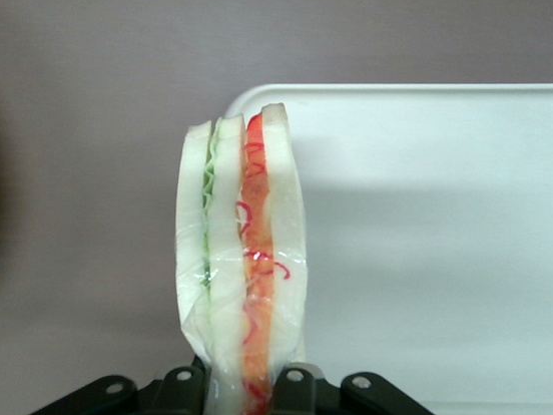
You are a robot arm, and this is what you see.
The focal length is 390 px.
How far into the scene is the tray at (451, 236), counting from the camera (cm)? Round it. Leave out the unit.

28

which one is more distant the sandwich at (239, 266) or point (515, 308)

point (515, 308)

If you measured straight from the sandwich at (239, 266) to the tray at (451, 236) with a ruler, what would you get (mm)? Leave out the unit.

203

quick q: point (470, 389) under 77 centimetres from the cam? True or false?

True

